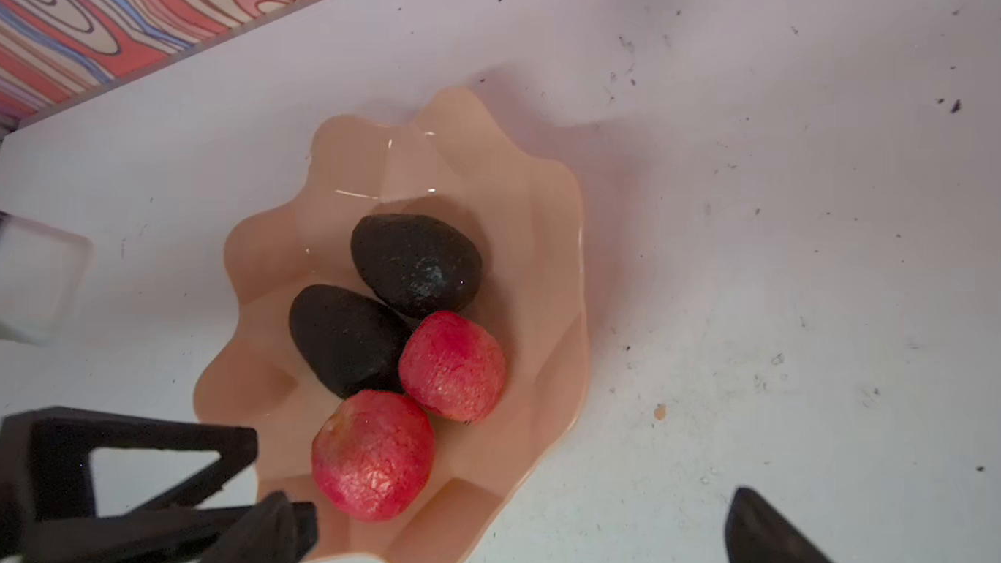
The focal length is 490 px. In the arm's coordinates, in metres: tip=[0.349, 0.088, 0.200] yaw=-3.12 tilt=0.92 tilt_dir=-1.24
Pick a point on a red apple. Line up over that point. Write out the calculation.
Red apple: pixel (371, 447)
Going straight down, the gripper lands at: (636, 475)
Offset right in the image ≈ -0.111 m
Offset up in the image ≈ 0.014 m
Image right, in the arm's axes = (cos(yaw), sin(yaw)) = (cos(-3.12), sin(-3.12)) = (-1.000, -0.022)
Image up, in the arm's axes = (-sin(yaw), cos(yaw)) = (0.022, -1.000)
Move = offset right * image right + offset up * image up = -0.111 * (-1.000, -0.022) + 0.014 * (0.022, -1.000) = (0.111, -0.012) m
Goal = tip + move = (0.349, 0.088) + (0.111, -0.012) = (0.460, 0.076) m
Distance to move = sqrt(0.111^2 + (-0.012)^2) = 0.112 m
Lined up before moving (within 0.02 m)? 0.112 >= 0.02, so no
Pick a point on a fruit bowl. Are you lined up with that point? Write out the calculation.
Fruit bowl: pixel (439, 167)
Going straight down, the gripper lands at: (636, 475)
Offset right in the image ≈ -0.102 m
Offset up in the image ≈ 0.173 m
Image right, in the arm's axes = (cos(yaw), sin(yaw)) = (cos(-3.12), sin(-3.12)) = (-1.000, -0.022)
Image up, in the arm's axes = (-sin(yaw), cos(yaw)) = (0.022, -1.000)
Move = offset right * image right + offset up * image up = -0.102 * (-1.000, -0.022) + 0.173 * (0.022, -1.000) = (0.106, -0.171) m
Goal = tip + move = (0.349, 0.088) + (0.106, -0.171) = (0.455, -0.083) m
Distance to move = sqrt(0.106^2 + (-0.171)^2) = 0.201 m
Lined up (within 0.02 m)? 0.201 >= 0.02, so no
